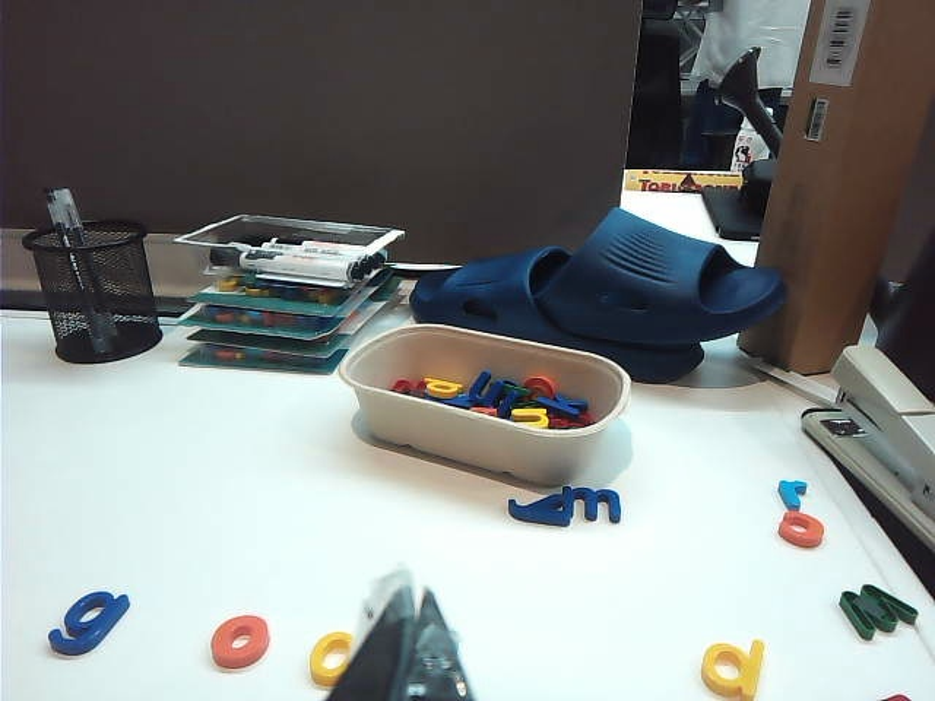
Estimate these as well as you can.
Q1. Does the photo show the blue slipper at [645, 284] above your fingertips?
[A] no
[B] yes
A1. [B] yes

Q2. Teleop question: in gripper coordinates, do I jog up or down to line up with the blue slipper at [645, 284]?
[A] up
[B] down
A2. [B] down

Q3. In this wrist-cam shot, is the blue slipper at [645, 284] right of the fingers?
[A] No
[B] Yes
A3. [B] Yes

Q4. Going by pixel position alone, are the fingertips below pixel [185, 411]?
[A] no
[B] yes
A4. [B] yes

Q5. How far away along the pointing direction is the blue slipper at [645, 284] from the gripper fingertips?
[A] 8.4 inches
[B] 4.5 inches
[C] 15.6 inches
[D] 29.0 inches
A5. [C] 15.6 inches

